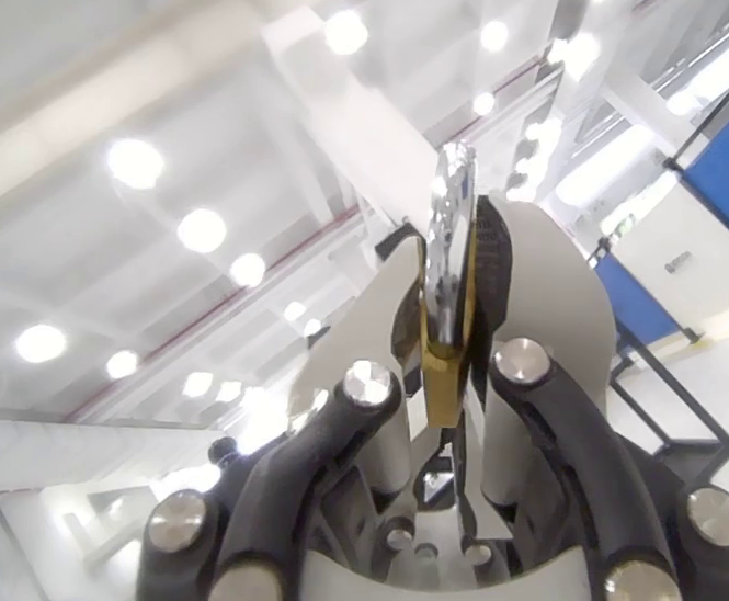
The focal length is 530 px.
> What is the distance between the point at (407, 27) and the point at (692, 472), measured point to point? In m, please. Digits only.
3.37
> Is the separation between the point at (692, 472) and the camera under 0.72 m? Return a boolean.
False
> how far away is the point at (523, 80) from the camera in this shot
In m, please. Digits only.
4.69
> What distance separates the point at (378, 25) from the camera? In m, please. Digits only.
3.40
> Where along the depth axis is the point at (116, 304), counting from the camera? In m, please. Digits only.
4.50
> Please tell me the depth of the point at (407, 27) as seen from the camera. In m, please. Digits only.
3.55
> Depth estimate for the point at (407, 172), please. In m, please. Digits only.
2.84
